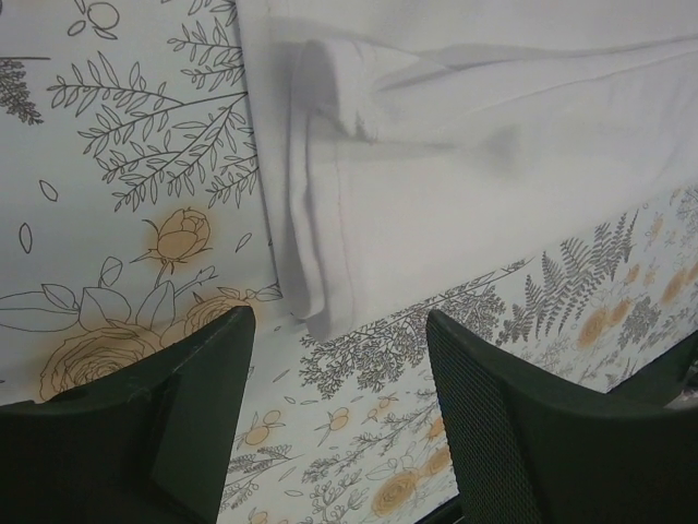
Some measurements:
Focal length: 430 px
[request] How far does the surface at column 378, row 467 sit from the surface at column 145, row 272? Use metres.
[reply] 0.200 meters
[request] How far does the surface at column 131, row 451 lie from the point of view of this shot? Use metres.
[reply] 0.066 meters
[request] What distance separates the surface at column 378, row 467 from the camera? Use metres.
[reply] 0.270 meters
